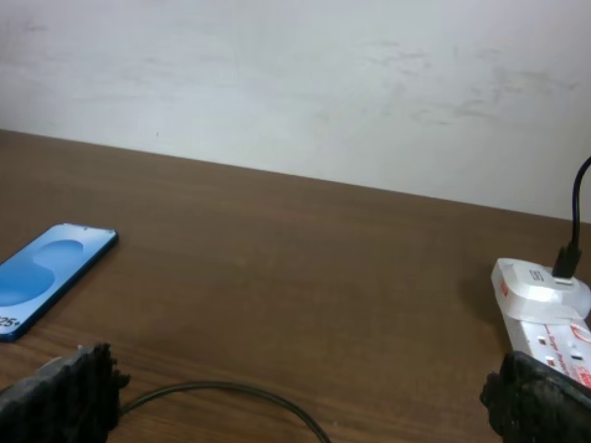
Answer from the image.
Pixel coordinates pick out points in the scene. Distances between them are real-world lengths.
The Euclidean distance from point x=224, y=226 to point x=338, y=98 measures 0.25 m.
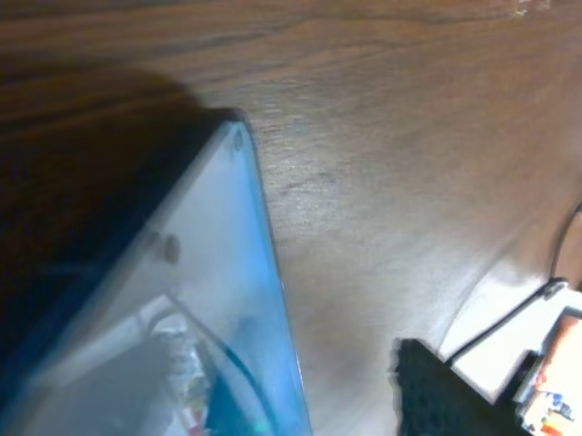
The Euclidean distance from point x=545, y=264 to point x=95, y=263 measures 0.44 m.
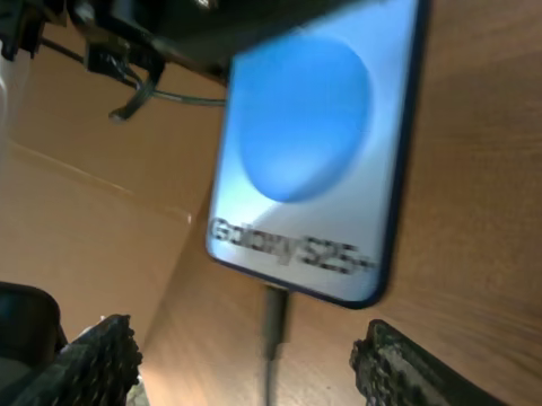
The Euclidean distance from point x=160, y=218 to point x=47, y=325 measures 0.64 m.
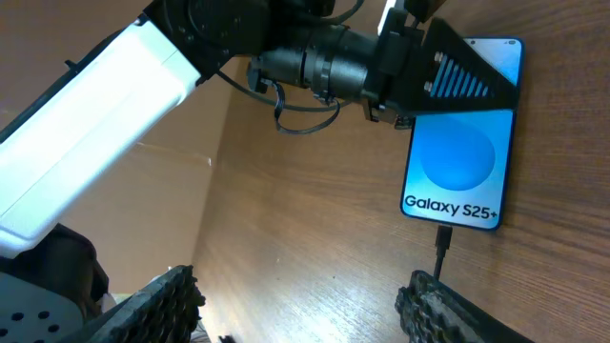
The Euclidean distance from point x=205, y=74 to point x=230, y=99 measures 0.72 m.
